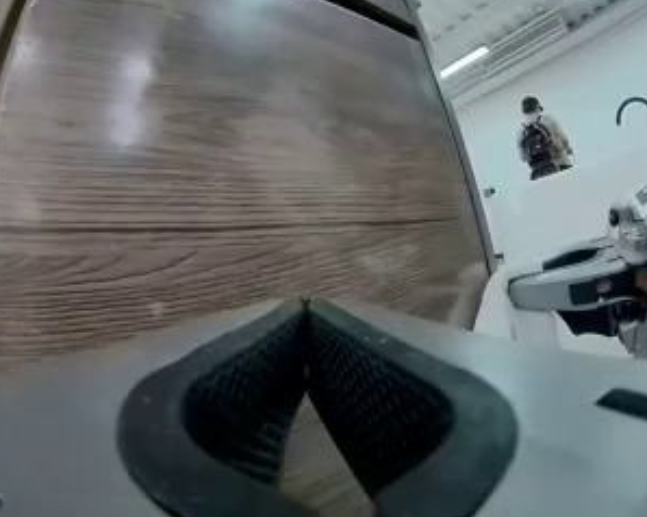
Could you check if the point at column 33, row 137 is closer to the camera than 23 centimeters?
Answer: Yep.
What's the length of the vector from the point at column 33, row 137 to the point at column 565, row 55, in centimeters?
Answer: 571.2 centimeters.
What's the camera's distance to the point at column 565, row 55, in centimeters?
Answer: 352.7 centimeters.
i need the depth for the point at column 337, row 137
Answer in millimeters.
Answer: 220 millimeters.
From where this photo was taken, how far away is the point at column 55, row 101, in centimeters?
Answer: 11.3 centimeters.
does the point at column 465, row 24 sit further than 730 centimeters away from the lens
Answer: Nope.
